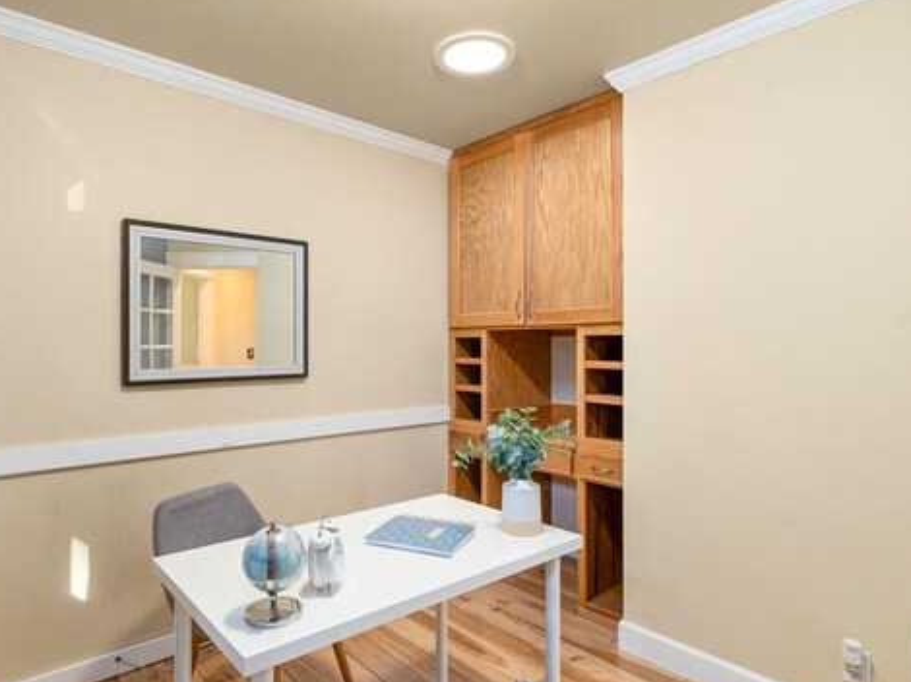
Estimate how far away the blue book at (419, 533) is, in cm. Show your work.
Edge pixels: (373, 529), (467, 542)
Actual size ≈ 28.3 cm
Apparent size = √((467 − 373)² + (542 − 529)²) = 95 px
Focal length ≈ 550 px
Distance = focal length × actual size / apparent size = 550 × 28.3 / 95 = 163.8 cm
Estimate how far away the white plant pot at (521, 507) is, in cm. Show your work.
Edge pixels: (521, 479), (521, 536)
Actual size ≈ 17.1 cm
Apparent size = 536 − 479 = 57 px
Distance = focal length × actual size / apparent size = 550 × 17.1 / 57 = 165.0 cm
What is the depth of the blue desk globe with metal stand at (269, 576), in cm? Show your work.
Edge pixels: (273, 523), (273, 627)
Actual size ≈ 22.6 cm
Apparent size = 627 − 523 = 104 px
Distance = focal length × actual size / apparent size = 550 × 22.6 / 104 = 119.5 cm
